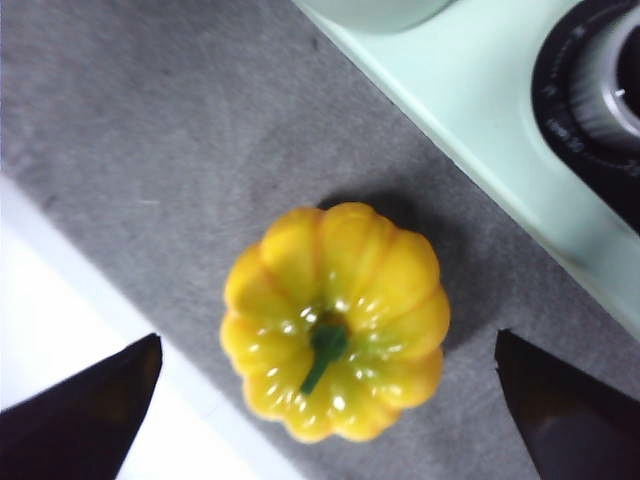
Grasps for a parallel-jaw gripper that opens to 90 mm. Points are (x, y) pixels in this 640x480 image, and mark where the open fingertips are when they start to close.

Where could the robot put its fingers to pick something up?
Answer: [[239, 246], [446, 368]]

